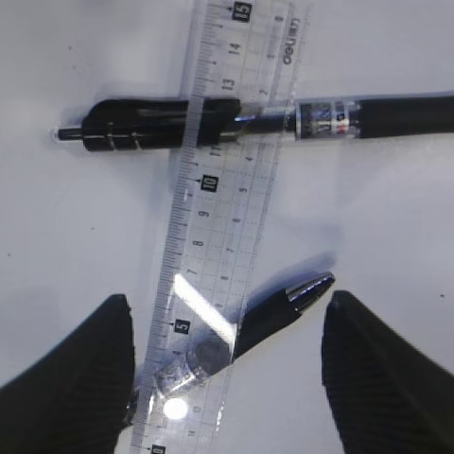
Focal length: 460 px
1. Suppose you stand behind the camera facing the same way. Which shoulder, left or right, is the pen near <118, 123> closer to?
left
2. Suppose the robot spins its wrist half a turn around the camera's viewing axis. Would the pen near <118, 123> then appear left or right of the ruler near <244, 54>?
right
